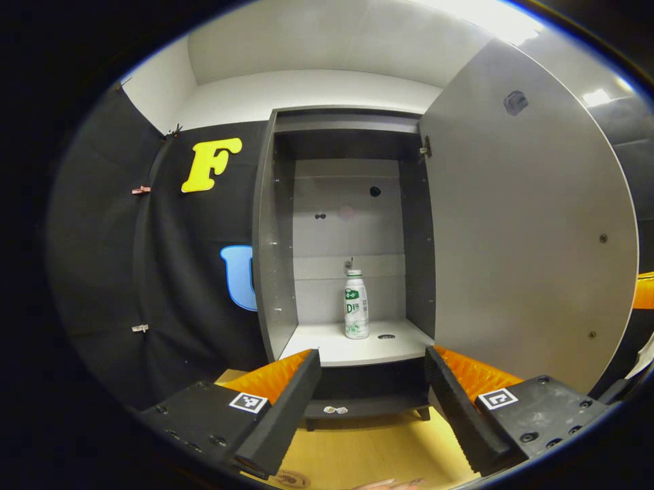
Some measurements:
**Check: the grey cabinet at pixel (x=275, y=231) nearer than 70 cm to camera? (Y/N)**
Y

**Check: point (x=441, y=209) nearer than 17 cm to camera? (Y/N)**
N

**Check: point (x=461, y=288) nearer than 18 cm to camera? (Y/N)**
N

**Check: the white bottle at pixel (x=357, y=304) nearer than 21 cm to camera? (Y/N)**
N

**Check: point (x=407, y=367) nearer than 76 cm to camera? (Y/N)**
Y

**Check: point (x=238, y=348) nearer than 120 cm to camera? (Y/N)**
Y

